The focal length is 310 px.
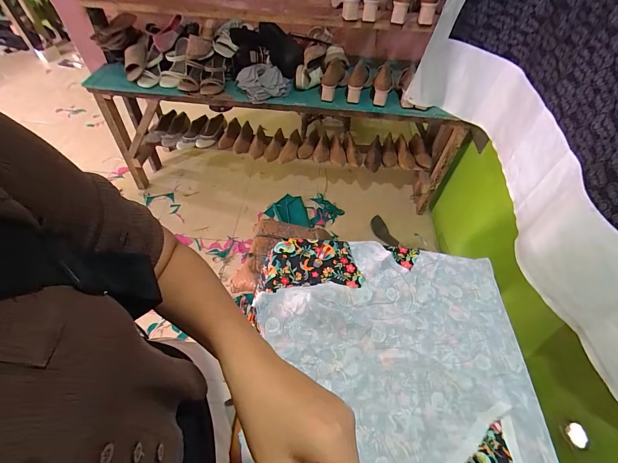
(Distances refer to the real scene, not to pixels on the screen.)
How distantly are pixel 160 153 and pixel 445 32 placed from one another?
158.3cm

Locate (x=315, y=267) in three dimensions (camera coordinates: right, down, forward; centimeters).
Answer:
(1.4, 7.4, 63.7)

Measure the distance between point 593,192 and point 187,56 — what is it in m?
1.318

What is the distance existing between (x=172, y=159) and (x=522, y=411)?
1908mm

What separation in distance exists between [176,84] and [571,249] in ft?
4.477

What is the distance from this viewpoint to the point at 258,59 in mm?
1256

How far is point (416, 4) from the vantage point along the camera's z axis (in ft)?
3.398

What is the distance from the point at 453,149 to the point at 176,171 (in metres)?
1.442

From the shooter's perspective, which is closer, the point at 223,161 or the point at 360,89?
the point at 360,89

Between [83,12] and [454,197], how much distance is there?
161.1cm

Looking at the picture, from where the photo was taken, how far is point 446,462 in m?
0.454

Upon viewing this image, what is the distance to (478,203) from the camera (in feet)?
4.139

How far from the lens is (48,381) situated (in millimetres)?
168

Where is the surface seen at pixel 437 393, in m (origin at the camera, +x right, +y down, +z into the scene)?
(0.209, 0.265, 0.505)

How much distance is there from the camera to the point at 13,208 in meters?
0.178

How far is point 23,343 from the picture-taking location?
16.3cm

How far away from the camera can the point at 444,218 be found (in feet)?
4.692

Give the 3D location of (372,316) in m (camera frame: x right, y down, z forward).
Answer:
(0.119, 0.160, 0.585)

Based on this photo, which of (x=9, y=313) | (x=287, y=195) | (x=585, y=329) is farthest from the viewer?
(x=287, y=195)

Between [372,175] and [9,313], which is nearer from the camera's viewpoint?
[9,313]

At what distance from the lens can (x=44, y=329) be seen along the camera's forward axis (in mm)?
173

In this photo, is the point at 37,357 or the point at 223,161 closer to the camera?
the point at 37,357

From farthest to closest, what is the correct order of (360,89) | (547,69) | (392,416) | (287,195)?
(287,195) > (360,89) > (547,69) > (392,416)
